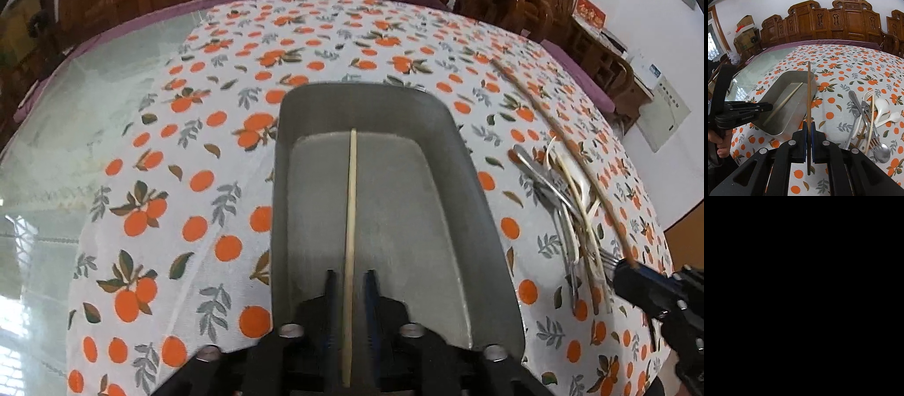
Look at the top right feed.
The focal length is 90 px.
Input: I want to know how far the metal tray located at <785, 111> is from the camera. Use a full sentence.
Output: Seen from the camera, the metal tray located at <785, 111> lies at a depth of 10.4 in.
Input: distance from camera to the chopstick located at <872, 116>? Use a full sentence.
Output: The estimated depth of the chopstick located at <872, 116> from the camera is 6.9 in.
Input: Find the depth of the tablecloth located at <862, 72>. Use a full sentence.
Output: The scene depth at the tablecloth located at <862, 72> is 12.0 in.
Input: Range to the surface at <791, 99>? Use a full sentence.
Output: From the viewpoint of this photo, the surface at <791, 99> is 11.4 in away.
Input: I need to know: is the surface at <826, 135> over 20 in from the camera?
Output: No
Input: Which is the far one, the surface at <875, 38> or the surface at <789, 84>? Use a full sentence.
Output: Between the surface at <875, 38> and the surface at <789, 84>, the greater distance from the camera belongs to the surface at <875, 38>.
